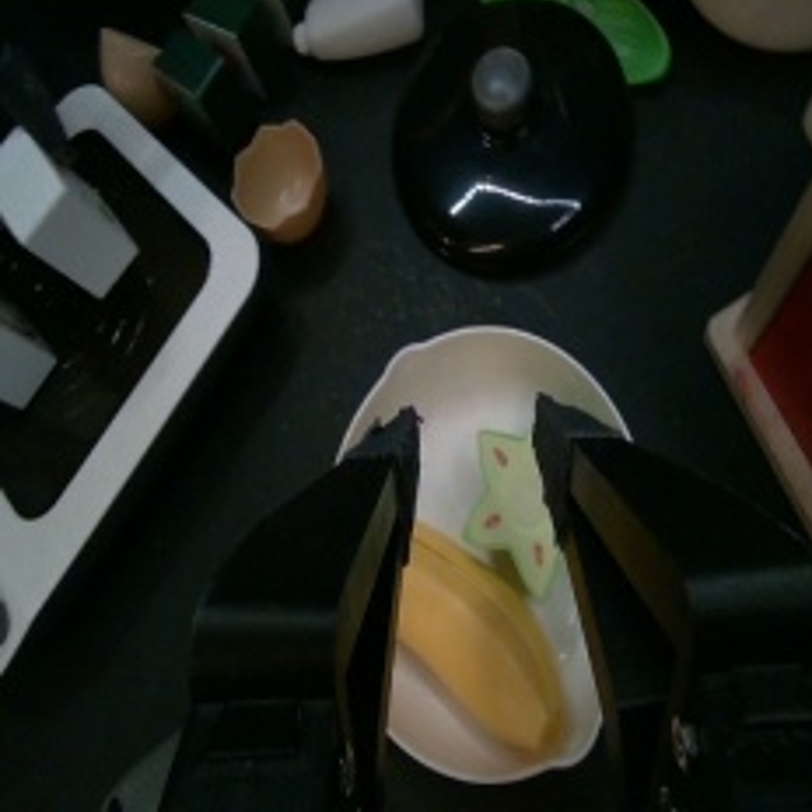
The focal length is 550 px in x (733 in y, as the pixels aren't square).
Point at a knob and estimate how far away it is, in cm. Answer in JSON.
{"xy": [509, 127], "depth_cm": 23.8}
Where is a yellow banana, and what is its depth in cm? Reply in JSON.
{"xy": [474, 635], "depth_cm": 18.3}
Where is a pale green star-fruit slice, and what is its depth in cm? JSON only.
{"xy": [519, 519], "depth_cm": 19.4}
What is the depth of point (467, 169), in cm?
24.5
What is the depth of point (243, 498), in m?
0.23
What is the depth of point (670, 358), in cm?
21.7
